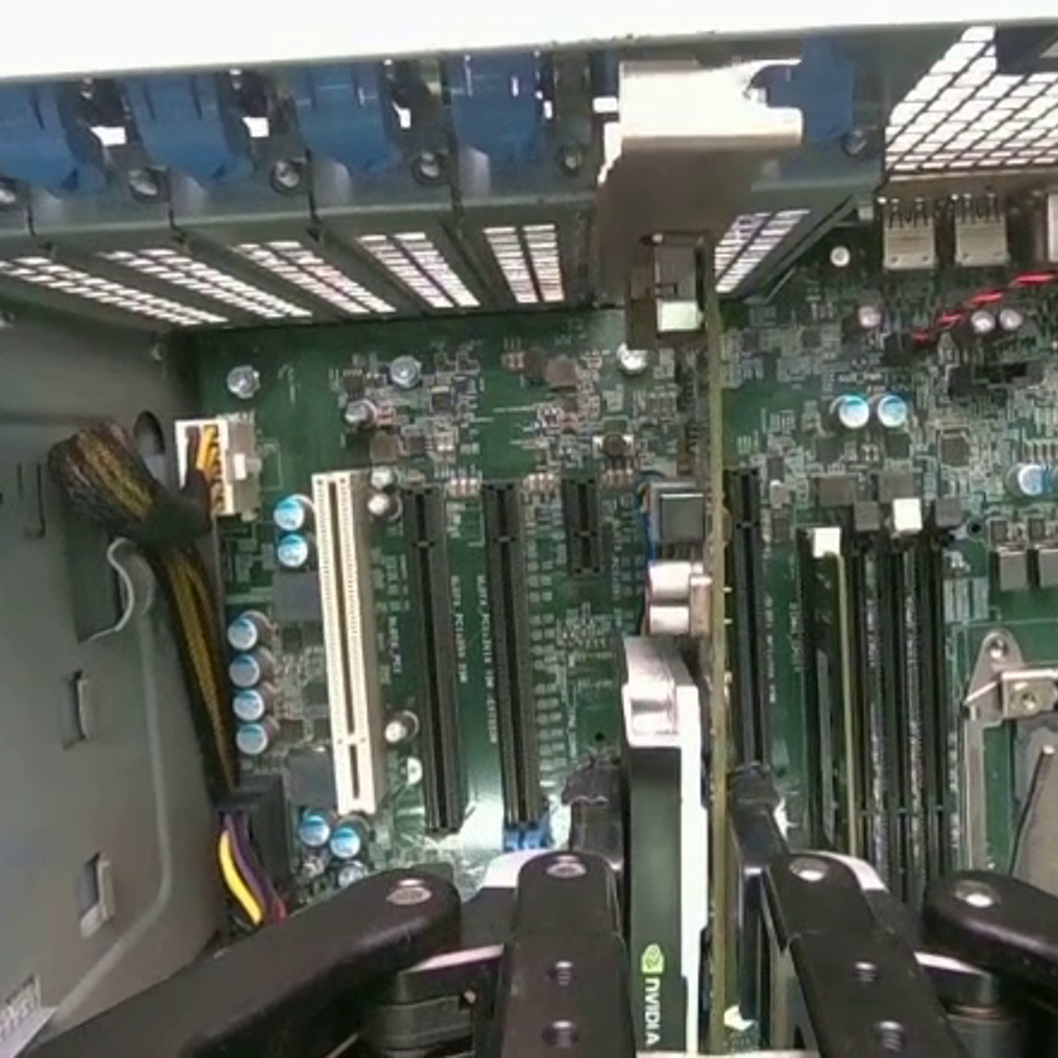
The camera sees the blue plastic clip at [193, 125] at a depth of 0.121 metres.
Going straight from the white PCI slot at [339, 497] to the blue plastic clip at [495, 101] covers 0.131 metres.
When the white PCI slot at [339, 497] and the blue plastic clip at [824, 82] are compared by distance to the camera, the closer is the blue plastic clip.
